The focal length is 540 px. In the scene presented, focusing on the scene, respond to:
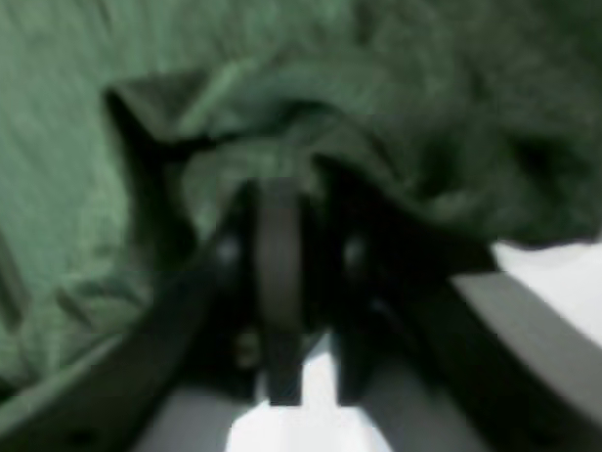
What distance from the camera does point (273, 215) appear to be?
0.309 ft

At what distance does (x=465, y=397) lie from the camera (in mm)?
61

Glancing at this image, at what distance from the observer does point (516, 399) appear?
6.1 cm

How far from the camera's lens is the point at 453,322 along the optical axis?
75mm

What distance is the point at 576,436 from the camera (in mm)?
55

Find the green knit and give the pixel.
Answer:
[303, 92]

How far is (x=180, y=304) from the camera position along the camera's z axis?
0.278 feet
